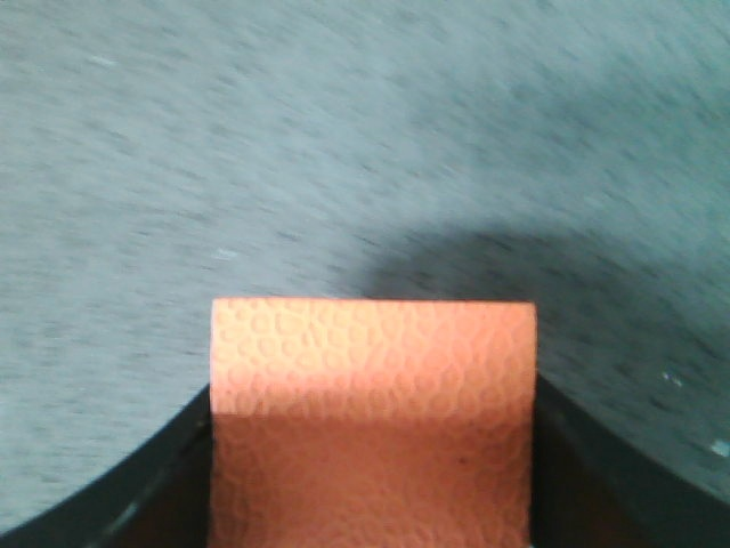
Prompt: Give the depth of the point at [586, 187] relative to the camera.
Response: about 7.7in

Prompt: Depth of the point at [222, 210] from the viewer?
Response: about 8.6in

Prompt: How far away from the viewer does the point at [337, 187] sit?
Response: about 8.3in

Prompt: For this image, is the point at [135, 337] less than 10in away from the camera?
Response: yes

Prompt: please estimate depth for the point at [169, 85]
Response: about 9.0in

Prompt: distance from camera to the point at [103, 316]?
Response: about 8.8in

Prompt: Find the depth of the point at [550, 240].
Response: about 7.7in

